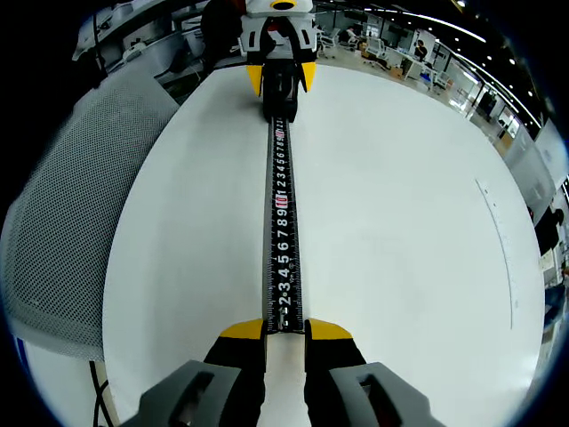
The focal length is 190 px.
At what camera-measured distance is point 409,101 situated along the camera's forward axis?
0.948ft

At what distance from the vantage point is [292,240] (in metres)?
0.133

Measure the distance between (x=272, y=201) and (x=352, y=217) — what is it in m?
0.071

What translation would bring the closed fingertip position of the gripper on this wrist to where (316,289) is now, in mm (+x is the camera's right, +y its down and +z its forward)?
(18, -15, 9)

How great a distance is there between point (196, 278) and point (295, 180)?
0.125 meters

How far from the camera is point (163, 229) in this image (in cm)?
15.2

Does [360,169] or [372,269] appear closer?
[372,269]

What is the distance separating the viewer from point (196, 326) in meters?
0.119

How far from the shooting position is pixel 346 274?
13.9cm

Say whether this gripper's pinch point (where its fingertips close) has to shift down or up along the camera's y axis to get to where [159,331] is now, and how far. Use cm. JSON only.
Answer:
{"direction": "down", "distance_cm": 2.7}

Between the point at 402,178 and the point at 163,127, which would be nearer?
the point at 402,178

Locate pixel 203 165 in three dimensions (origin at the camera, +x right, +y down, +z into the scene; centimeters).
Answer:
(-9.2, -6.6, 18.4)

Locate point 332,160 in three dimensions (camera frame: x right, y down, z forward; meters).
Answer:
(0.048, -0.070, 0.188)

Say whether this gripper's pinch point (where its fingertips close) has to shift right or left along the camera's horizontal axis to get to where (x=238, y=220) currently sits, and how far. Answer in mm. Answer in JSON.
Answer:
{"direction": "left", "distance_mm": 45}

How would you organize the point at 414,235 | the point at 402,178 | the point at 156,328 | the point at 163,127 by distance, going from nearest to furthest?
1. the point at 156,328
2. the point at 414,235
3. the point at 402,178
4. the point at 163,127

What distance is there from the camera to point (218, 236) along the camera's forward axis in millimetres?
151

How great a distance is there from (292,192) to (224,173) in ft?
0.250

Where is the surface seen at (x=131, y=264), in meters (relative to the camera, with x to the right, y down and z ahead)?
(-0.154, 0.038, 0.136)

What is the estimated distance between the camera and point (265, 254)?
13.5cm

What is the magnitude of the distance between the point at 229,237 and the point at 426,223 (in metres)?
0.194

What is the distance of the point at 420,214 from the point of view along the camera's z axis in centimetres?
16.3

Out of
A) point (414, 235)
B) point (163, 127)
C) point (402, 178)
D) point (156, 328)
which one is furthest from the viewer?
point (163, 127)

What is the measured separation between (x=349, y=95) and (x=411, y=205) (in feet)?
0.763

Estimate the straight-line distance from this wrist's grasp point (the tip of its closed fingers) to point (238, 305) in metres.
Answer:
0.040

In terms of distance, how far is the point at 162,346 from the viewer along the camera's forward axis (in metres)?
0.108

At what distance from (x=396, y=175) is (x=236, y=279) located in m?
0.197

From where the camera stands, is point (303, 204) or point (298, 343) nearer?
point (298, 343)
